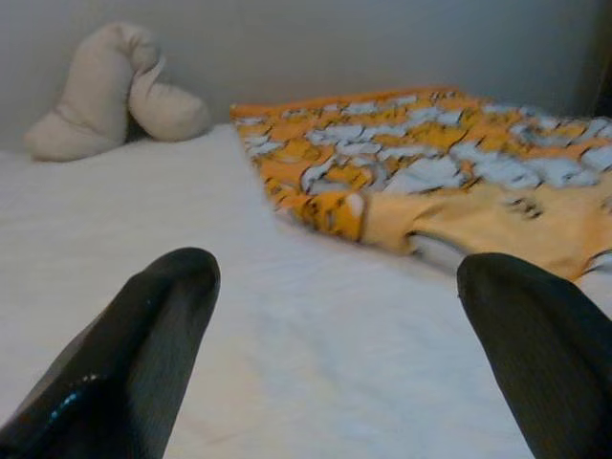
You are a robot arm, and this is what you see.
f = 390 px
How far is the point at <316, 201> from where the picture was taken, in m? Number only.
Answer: 0.552
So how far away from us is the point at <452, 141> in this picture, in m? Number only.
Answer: 0.858
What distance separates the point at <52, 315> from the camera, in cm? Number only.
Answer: 44.8
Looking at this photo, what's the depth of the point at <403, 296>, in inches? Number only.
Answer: 16.8
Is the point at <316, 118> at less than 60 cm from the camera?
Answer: Nope.
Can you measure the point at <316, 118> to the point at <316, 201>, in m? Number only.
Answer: 0.643
